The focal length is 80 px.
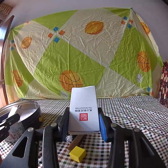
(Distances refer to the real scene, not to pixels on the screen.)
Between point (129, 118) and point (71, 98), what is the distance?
281 mm

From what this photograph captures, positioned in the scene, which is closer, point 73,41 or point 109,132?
point 109,132

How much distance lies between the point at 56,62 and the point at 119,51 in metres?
0.427

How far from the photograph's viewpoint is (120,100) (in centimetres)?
45.2

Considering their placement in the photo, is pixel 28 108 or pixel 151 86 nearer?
pixel 28 108

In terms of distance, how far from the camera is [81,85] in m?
0.512

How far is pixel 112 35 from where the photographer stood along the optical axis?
17.62 inches

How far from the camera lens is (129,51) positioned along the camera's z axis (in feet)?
1.488

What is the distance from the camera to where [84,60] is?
0.485 meters

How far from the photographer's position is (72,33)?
1.511 feet

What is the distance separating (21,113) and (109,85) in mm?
489

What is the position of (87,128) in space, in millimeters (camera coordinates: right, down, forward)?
(4, 54, 87)

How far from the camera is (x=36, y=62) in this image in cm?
50.0

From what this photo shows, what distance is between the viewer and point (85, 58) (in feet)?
1.582

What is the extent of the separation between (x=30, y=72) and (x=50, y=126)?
2.030 ft

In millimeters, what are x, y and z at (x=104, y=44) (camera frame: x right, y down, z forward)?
(133, -258, 462)

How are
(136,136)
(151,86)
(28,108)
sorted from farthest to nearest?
(151,86) → (28,108) → (136,136)

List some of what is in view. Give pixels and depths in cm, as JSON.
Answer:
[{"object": "wooden stick", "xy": [77, 140], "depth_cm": 16.5}, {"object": "yellow cube", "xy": [77, 153], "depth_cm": 11.7}, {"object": "tin", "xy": [30, 116], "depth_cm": 20.0}, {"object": "red seal", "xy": [83, 117], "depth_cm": 9.7}]
